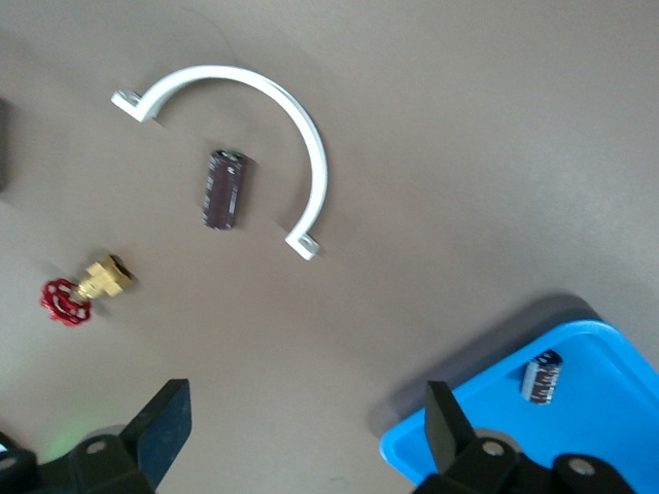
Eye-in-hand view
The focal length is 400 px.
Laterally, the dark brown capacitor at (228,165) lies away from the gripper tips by 7.3 centimeters to the left.
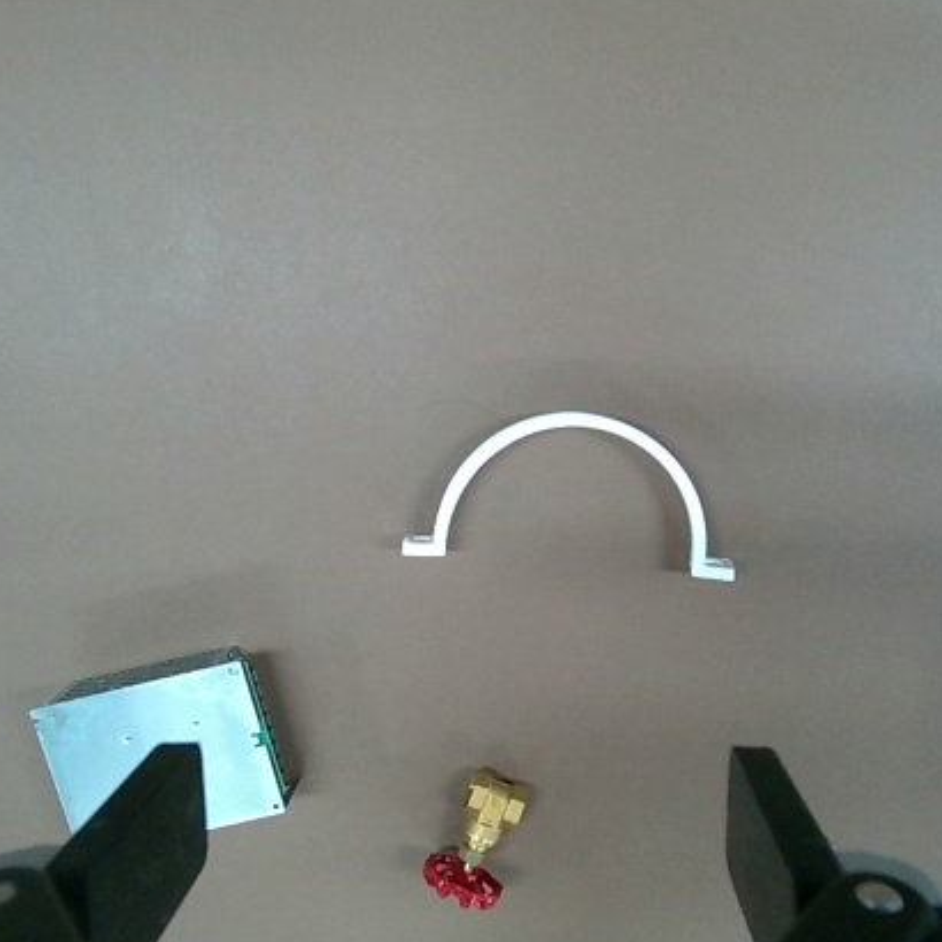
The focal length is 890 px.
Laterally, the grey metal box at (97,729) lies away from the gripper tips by 24.1 centimeters to the left.
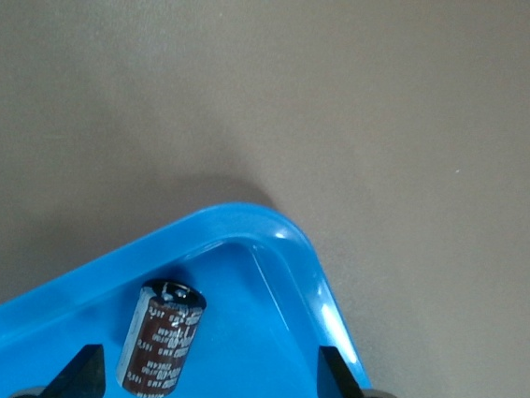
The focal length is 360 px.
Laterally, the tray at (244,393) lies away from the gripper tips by 1.6 centimeters to the right.
